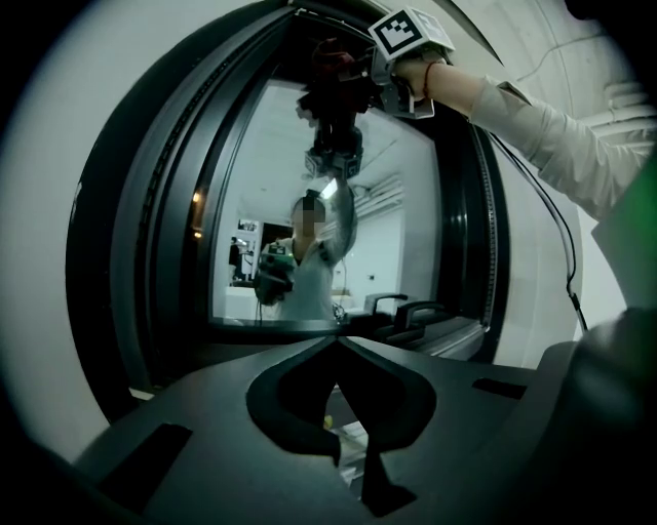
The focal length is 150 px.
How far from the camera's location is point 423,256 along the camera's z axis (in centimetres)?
58.1

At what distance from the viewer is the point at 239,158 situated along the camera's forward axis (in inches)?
11.18

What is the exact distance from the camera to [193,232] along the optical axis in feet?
0.544

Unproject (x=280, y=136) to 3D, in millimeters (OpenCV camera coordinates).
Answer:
(-678, -1674, 1705)

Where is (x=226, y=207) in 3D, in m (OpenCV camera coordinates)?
(-0.219, -0.112, 0.279)

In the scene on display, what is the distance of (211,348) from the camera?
146 millimetres

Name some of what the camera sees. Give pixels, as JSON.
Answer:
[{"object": "thin cable", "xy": [571, 252]}, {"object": "glass", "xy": [411, 235]}]

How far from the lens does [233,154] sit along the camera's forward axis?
0.241 metres

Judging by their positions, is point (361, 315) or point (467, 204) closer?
point (361, 315)

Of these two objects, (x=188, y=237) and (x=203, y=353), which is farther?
(x=188, y=237)

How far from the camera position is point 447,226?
472mm

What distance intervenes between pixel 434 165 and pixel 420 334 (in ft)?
2.117

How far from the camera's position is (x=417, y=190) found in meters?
0.626

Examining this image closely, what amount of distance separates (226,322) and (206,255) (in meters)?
0.121

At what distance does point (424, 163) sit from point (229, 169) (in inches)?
29.03

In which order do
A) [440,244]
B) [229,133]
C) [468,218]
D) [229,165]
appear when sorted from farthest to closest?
[440,244]
[468,218]
[229,165]
[229,133]

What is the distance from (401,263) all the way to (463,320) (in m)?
0.410

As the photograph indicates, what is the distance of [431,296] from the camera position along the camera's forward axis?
1.681ft
